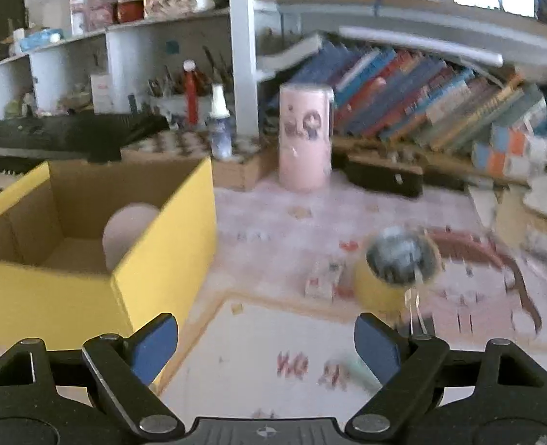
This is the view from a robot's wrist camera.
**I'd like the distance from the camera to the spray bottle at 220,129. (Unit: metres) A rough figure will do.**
0.57 m

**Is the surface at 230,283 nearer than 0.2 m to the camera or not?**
no

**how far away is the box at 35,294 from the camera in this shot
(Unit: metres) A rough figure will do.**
0.22 m

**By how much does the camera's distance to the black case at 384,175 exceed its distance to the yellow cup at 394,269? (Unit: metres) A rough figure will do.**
0.24 m

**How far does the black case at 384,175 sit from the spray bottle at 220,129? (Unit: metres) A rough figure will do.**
0.28 m

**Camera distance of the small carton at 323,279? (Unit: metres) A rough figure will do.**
0.37 m

